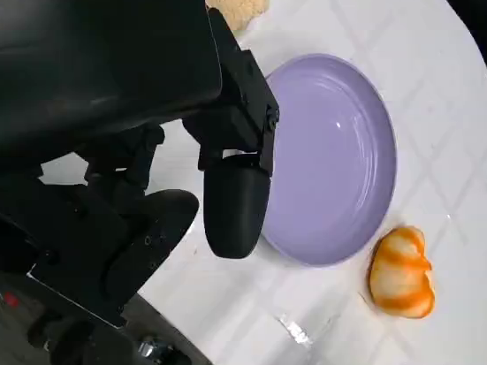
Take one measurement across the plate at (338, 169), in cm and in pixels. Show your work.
Physical span ≈ 19.7 cm
Edge pixels: (327, 264), (334, 56)
Span in pixels = √((334 - 327)² + (264 - 56)²) = 208 px
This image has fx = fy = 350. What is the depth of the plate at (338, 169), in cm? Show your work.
Distance = focal length × physical span / span in pixels = 350 × 19.7 / 208 = 33.1 cm
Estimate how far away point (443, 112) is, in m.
0.459
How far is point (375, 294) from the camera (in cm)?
38.6
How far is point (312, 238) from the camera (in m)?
0.341
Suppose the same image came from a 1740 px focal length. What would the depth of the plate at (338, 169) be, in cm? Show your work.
Distance = focal length × physical span / span in pixels = 1740 × 19.7 / 208 = 164.8 cm
